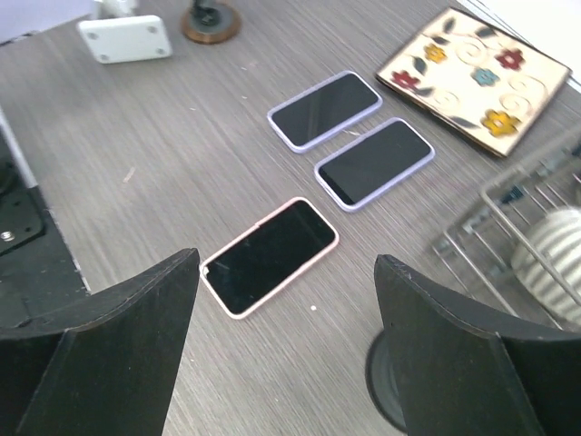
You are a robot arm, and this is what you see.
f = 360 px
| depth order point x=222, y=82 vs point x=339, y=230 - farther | point x=222, y=82 |
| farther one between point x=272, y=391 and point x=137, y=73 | point x=137, y=73 |
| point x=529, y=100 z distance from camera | 488 mm |
